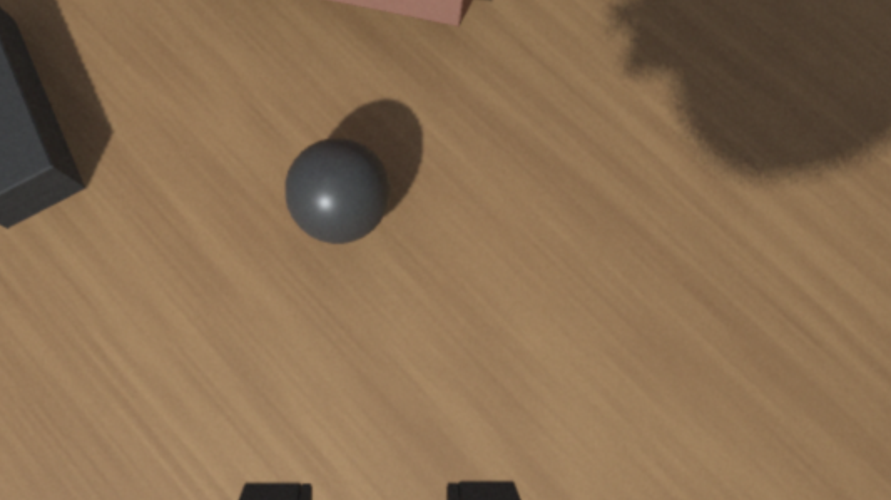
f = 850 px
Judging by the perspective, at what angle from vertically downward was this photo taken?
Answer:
~14°
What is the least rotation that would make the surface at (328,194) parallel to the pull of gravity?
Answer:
~68°
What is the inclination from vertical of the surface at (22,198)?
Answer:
~0°
